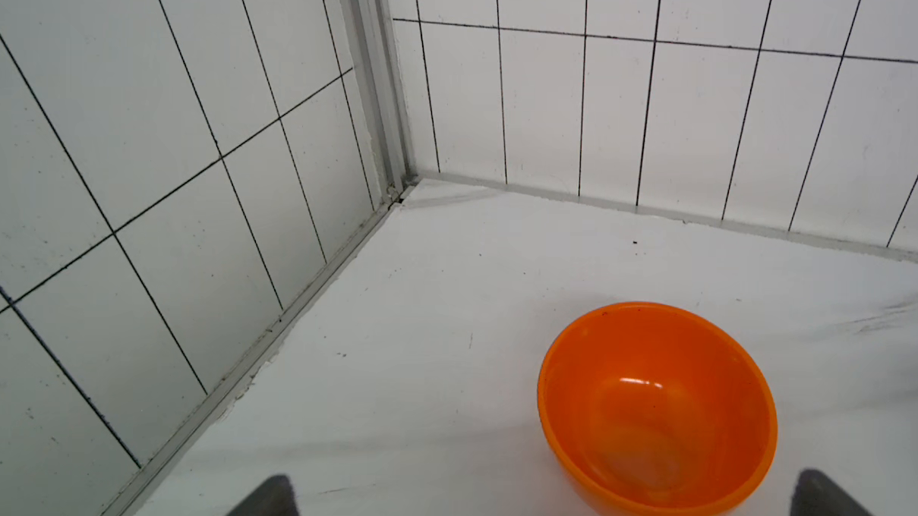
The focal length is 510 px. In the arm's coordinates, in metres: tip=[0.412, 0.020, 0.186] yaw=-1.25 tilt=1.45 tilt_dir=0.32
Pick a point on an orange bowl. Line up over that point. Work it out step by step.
Orange bowl: at (657, 416)
Going straight down, the gripper lands: below the image
Gap right in the image ≈ 0.076 m
Gap up in the image ≈ 0.124 m
Image right, in the arm's axes = (cos(yaw), sin(yaw)) = (cos(-1.25), sin(-1.25)) = (0.315, -0.949)
Image up, in the arm's axes = (-sin(yaw), cos(yaw)) = (0.949, 0.315)
Move = gap right × image right + gap up × image up = 0.076 × (0.315, -0.949) + 0.124 × (0.949, 0.315) = (0.142, -0.033) m
New position = tip + move = (0.412, 0.020) + (0.142, -0.033) = (0.554, -0.013) m
Distance to move = √(0.142² + (-0.033)²) = 0.146 m
Lined up before moving (within 0.02 m)? 0.146 ≥ 0.02, so no
